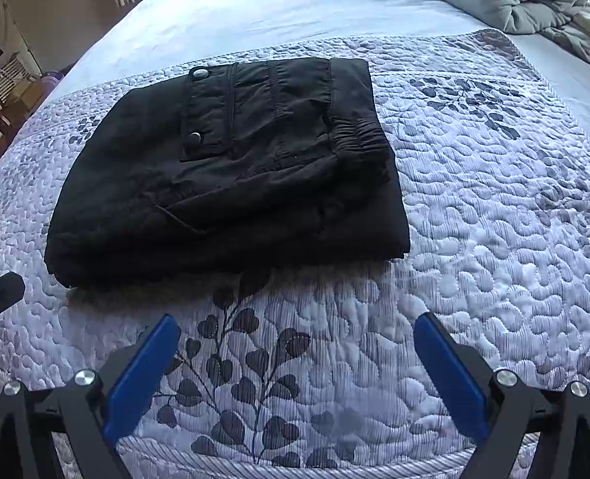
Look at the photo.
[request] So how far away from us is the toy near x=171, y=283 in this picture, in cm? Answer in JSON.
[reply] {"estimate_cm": null}
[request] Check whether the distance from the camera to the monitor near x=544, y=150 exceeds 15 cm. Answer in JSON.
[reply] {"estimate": null}
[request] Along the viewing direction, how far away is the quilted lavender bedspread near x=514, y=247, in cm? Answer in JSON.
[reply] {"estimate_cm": 22.1}
